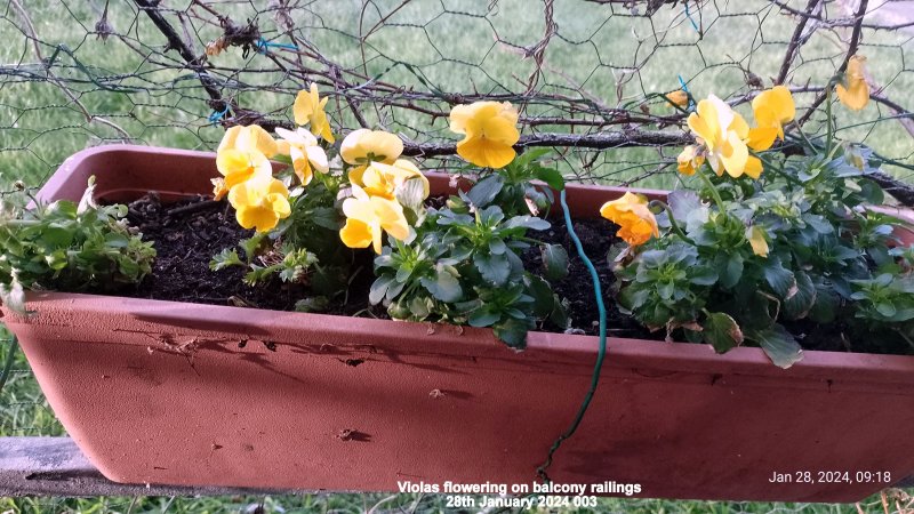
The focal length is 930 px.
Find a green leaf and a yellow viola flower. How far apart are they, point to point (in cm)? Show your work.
Green leaf: pixel (777, 345), depth ≈ 60.2 cm
Yellow viola flower: pixel (723, 138), depth ≈ 59.0 cm
Offset across the image ≈ 13.8 cm
Depth offset = 60.2 - 59.0 = 1.2 cm
Distance = √(offset across the image² + depth offset²) = √(13.8² + 1.2²) = 13.9 cm
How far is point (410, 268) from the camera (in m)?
0.595
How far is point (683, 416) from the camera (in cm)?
62.9
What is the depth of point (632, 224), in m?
0.610
